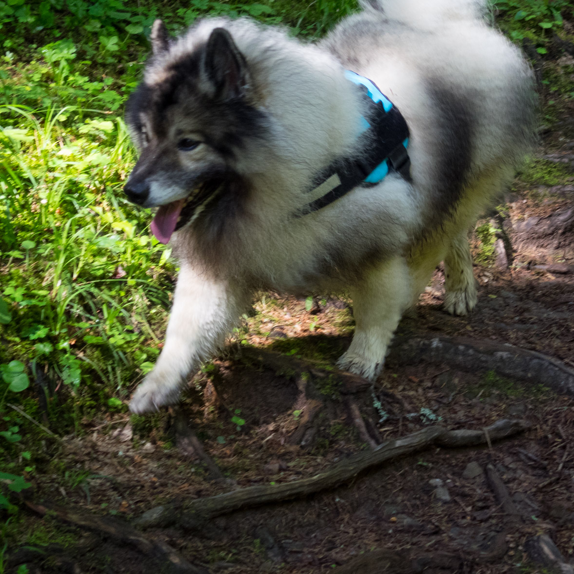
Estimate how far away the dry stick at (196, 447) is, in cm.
299.8
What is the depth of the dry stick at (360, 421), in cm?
322.3
